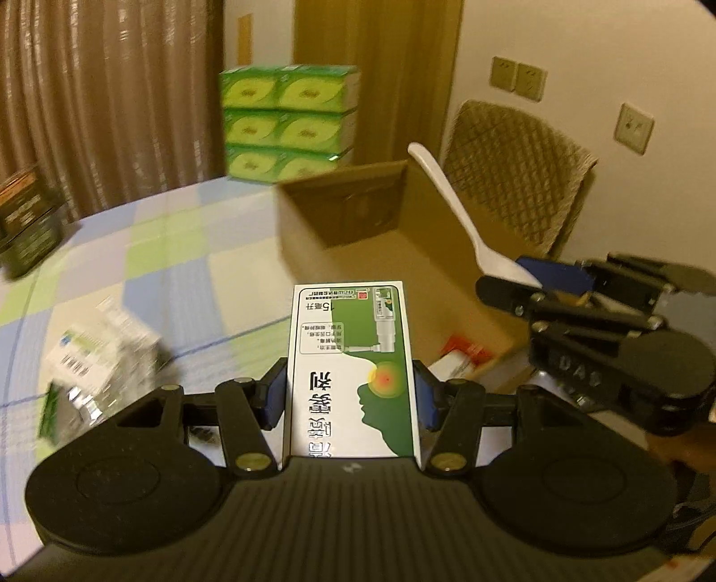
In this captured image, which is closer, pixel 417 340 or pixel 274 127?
pixel 417 340

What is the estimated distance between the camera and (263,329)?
0.385m

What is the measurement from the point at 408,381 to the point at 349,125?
0.570 metres

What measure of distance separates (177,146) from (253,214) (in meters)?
1.024

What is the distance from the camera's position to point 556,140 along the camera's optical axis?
1.916 ft

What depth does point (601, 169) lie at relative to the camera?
0.552 meters

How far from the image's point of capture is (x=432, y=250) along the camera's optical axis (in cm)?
48.9

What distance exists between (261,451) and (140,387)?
1.010 ft

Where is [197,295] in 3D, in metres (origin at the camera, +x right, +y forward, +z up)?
(-0.207, 0.416, -0.013)

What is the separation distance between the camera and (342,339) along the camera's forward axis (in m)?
0.143

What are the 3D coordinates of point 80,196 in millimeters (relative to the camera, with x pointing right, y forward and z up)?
(-1195, 1070, 394)

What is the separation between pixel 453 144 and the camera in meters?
0.836

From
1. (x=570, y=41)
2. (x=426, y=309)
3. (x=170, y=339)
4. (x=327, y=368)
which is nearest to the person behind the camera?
(x=327, y=368)

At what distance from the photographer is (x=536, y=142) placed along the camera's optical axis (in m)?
0.631

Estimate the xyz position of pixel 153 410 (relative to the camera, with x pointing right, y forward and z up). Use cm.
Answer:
(-5.7, 7.9, -3.6)

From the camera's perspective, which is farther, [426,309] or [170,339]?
[426,309]

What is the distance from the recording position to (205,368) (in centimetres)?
33.7

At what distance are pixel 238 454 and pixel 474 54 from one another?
3.303 feet

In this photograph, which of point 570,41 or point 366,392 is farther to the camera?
point 570,41

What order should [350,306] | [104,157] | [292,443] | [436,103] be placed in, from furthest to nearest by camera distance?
[104,157], [436,103], [350,306], [292,443]

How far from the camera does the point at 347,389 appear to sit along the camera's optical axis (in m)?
0.126

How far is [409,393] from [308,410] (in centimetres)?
3.9
